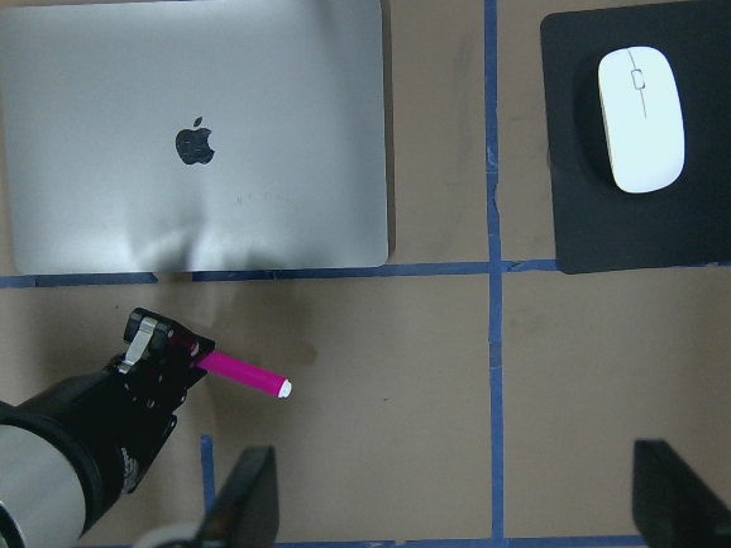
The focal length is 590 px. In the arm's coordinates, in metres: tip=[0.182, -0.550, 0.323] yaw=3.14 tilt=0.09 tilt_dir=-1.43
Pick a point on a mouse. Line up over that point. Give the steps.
Mouse: pixel (641, 114)
Going straight down, the gripper lands at: (428, 305)
Offset right in the image ≈ 0.165 m
Offset up in the image ≈ 0.146 m
Image right, in the arm's axes = (cos(yaw), sin(yaw)) = (cos(3.14), sin(3.14)) = (-1.000, 0.002)
Image up, in the arm's axes = (-sin(yaw), cos(yaw)) = (-0.002, -1.000)
Move = offset right * image right + offset up * image up = 0.165 * (-1.000, 0.002) + 0.146 * (-0.002, -1.000) = (-0.165, -0.146) m
Goal = tip + move = (0.182, -0.550) + (-0.165, -0.146) = (0.017, -0.696) m
Length of the move = sqrt((-0.165)^2 + (-0.146)^2) = 0.220 m
Lined up before moving (within 0.02 m)? 0.220 >= 0.02, so no
